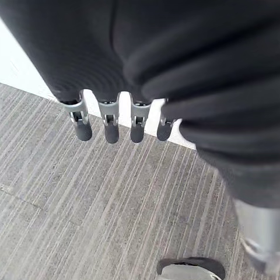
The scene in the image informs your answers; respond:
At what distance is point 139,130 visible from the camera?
0.773ft

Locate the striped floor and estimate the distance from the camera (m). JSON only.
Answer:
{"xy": [42, 192], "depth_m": 0.607}

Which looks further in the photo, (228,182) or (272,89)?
(228,182)

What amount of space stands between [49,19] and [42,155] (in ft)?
2.192

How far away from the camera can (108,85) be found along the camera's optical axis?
5.03 inches

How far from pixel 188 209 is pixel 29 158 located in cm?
58.4

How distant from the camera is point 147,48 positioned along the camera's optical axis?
0.077 metres

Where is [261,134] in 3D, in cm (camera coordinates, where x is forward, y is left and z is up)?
(7.6, -5.3, 0.3)

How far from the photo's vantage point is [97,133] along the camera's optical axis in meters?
0.681

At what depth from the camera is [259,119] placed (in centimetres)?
7.4

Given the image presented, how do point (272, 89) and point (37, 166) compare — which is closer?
point (272, 89)

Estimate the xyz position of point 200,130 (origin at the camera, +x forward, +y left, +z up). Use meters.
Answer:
(0.092, -0.031, 0.005)

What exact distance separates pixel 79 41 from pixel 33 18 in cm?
1.9

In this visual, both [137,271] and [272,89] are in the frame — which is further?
[137,271]

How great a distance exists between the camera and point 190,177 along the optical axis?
0.591 m

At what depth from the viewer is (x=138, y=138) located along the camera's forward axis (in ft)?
0.855

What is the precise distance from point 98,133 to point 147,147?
0.631 feet

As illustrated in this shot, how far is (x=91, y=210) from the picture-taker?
0.576 meters
